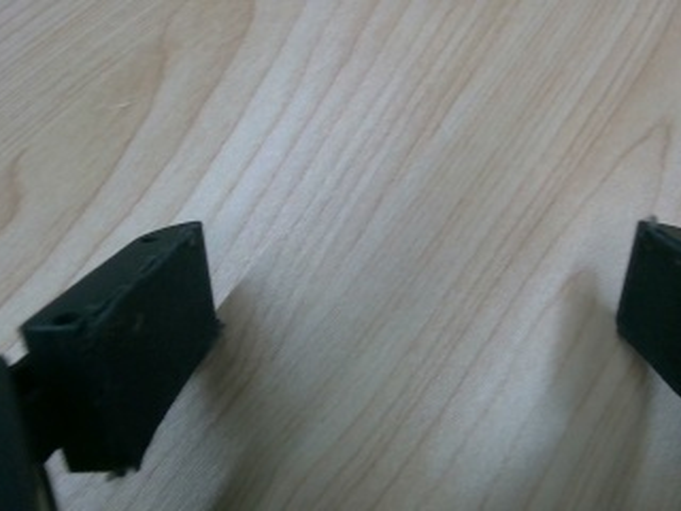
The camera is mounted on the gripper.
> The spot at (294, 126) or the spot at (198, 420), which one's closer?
It's the spot at (198, 420).
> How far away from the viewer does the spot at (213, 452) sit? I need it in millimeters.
Looks like 96 mm.
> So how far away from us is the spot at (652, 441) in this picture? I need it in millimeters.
90 mm or so.
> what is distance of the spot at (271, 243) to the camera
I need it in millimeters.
Roughly 114 mm.
